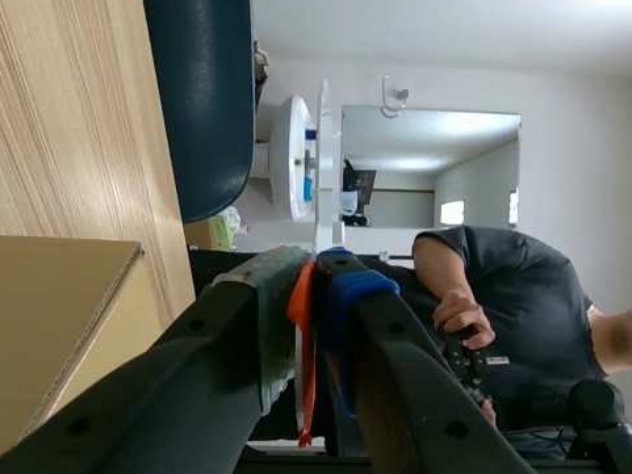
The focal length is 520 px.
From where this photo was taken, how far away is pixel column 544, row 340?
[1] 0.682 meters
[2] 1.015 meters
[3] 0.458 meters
2
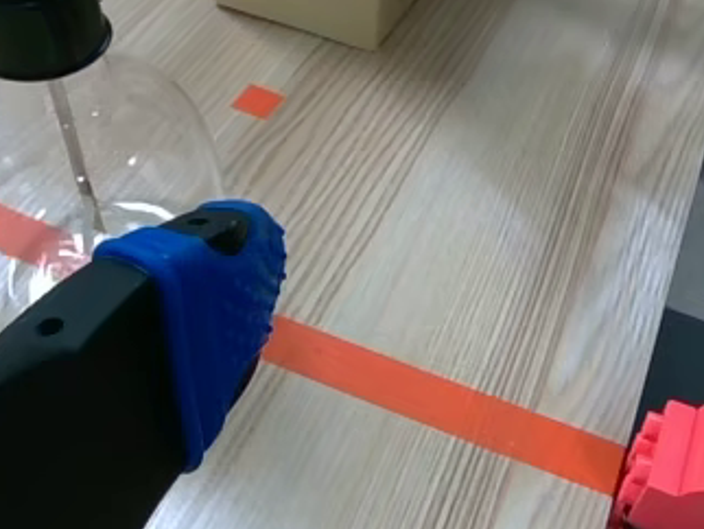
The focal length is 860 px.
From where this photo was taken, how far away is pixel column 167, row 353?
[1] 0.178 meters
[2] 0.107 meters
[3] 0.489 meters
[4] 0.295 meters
2
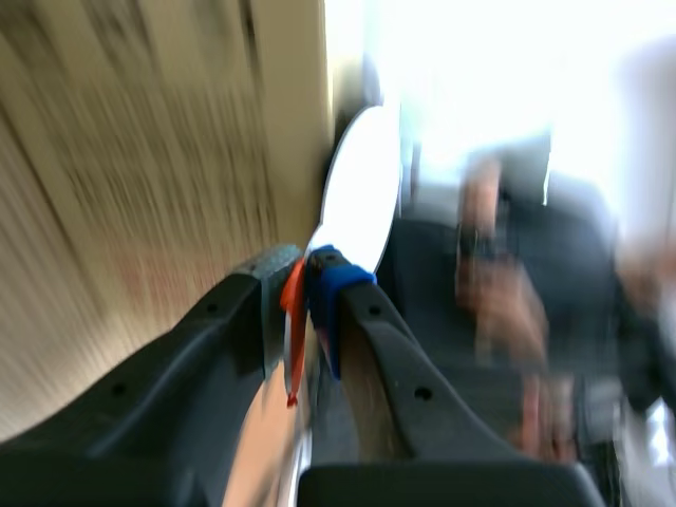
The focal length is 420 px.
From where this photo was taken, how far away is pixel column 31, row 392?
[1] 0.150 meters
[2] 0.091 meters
1
